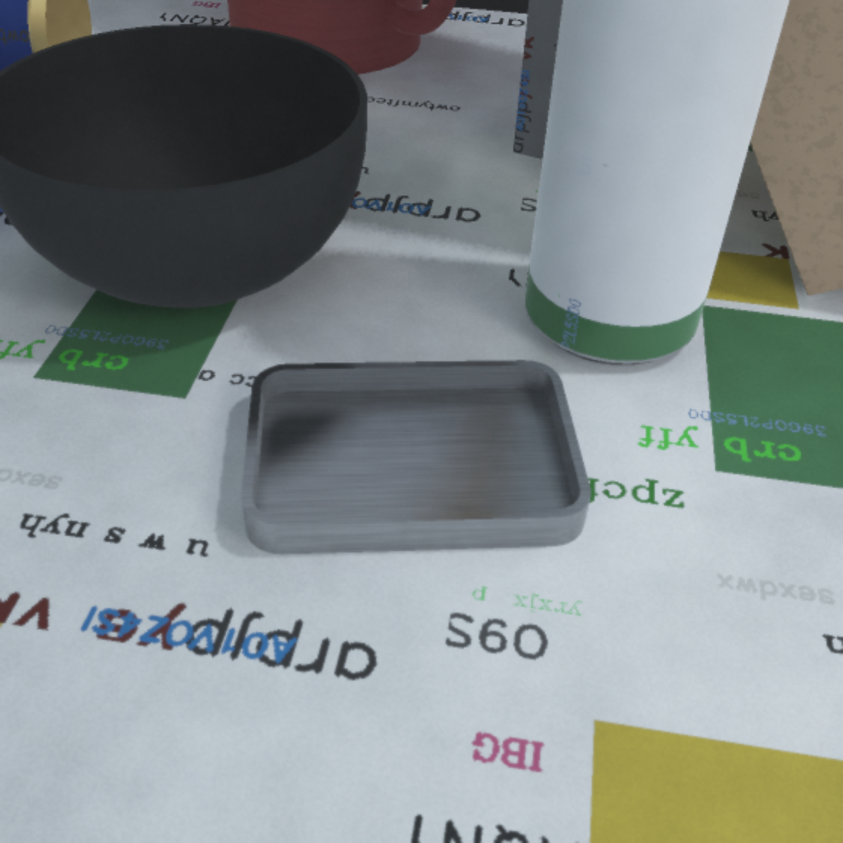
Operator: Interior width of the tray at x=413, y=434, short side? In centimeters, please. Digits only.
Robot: 5.3
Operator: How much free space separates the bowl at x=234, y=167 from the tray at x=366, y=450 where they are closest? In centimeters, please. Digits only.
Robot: 2.8
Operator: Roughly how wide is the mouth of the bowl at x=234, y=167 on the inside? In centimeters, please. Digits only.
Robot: 10.9
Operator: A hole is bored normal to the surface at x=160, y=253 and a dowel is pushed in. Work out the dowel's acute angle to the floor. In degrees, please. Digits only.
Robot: 11
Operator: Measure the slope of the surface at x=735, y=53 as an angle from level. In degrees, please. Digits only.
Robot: 90
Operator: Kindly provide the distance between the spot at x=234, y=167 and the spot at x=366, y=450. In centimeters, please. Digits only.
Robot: 14.2
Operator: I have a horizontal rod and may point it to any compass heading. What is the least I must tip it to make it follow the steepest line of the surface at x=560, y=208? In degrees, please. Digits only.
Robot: 90
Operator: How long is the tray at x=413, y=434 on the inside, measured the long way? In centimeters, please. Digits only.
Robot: 7.8
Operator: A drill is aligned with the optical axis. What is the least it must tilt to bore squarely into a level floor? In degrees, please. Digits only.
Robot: 48
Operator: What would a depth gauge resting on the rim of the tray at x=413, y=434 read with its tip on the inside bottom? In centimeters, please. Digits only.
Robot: 0.8
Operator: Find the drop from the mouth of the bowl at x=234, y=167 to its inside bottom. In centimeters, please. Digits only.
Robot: 5.1
